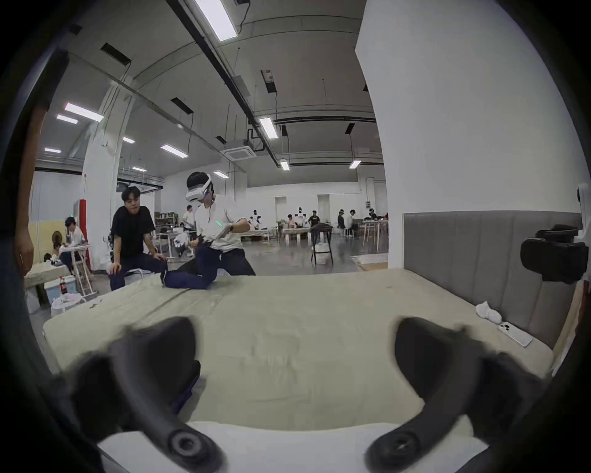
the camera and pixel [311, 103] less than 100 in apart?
No
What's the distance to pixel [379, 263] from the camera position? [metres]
Depth: 2.888 m.
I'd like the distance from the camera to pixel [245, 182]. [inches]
Its depth is about 339.5 in.
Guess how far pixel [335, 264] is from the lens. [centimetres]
The depth is 324.1 cm.
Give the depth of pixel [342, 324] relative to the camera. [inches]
Pixel [342, 324] sits about 21.1 in away.
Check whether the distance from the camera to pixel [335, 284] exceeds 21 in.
Yes
